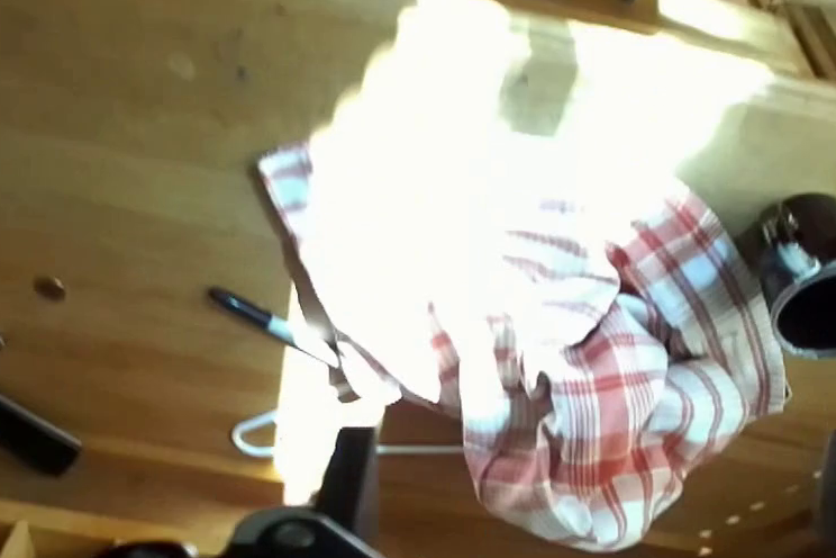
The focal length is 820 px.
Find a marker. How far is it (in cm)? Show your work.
Location: (275, 327)
Edge pixels: (209, 290), (338, 362)
Span in the image = sqrt((338 - 209)**2 + (362 - 290)**2) = 148 px
Real span ~ 11.6 cm
Depth = focal length * real span / span in the image = 820 * 11.6 / 148 = 64.3 cm
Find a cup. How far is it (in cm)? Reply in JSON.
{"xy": [809, 249], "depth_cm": 47.3}
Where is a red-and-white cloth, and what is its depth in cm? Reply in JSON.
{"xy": [539, 313], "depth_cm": 54.8}
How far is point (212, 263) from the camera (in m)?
0.616
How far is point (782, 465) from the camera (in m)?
0.740
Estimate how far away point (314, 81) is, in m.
0.505
